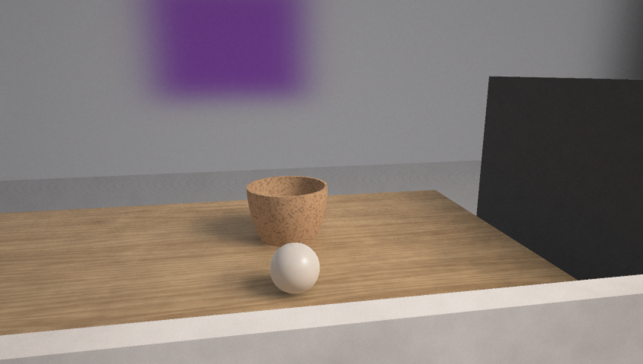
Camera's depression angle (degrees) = 15
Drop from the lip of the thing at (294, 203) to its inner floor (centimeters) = 9
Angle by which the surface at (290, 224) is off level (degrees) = 77
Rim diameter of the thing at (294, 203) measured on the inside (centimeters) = 13
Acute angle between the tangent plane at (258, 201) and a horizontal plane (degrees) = 86
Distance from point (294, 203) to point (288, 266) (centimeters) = 16
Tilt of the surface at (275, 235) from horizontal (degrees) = 72
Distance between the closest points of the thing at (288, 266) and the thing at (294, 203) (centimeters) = 10
